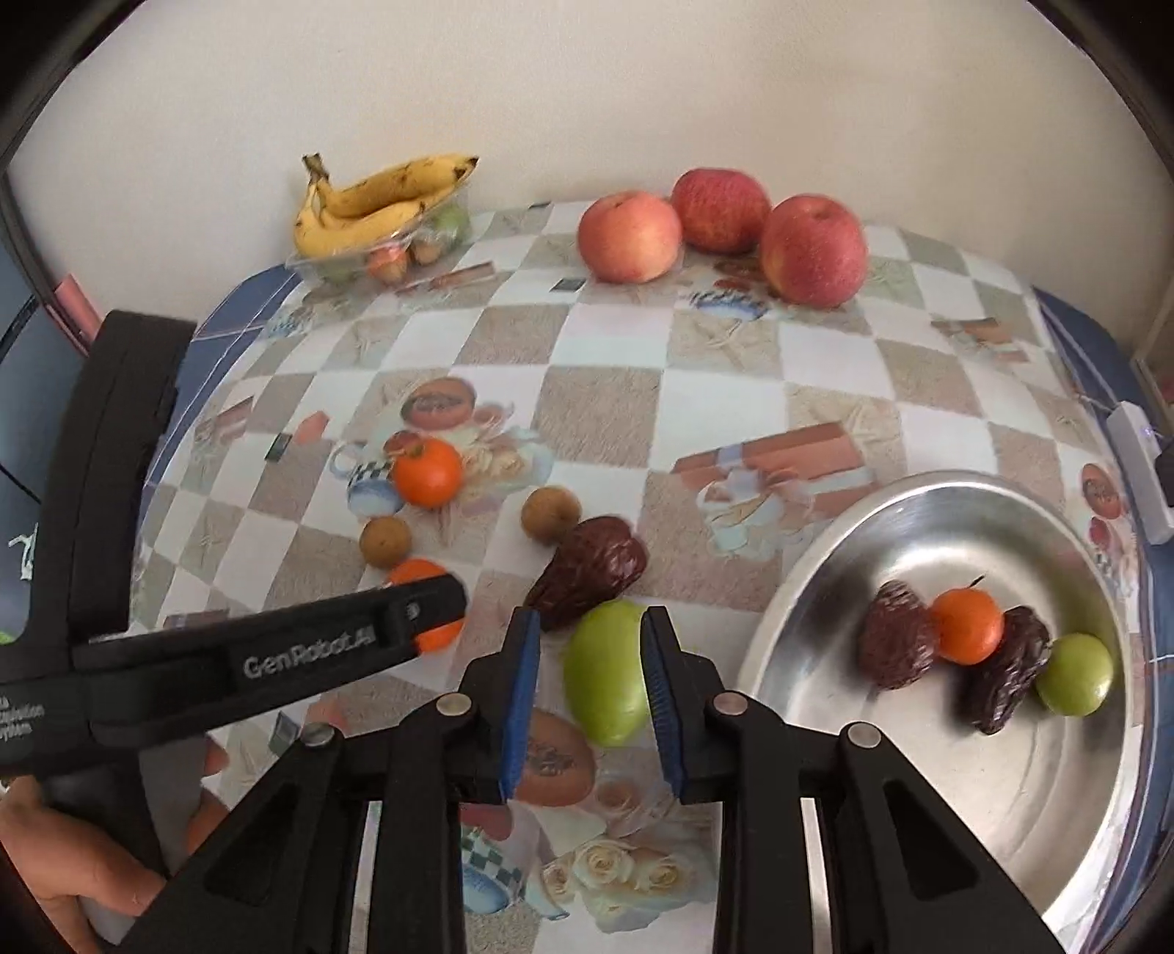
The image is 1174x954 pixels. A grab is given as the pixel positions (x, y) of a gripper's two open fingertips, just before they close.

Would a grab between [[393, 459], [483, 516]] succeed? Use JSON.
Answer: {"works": true}

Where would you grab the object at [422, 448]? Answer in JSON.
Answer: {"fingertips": [[395, 510], [464, 445]]}

